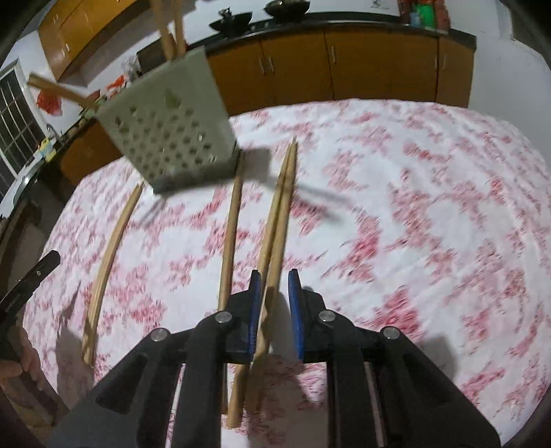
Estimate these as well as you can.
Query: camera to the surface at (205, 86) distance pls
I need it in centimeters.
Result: From the lens, the surface at (205, 86) is about 15.9 cm away.
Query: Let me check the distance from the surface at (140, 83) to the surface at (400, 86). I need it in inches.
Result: Measured in 3D, the distance from the surface at (140, 83) to the surface at (400, 86) is 60.6 in.
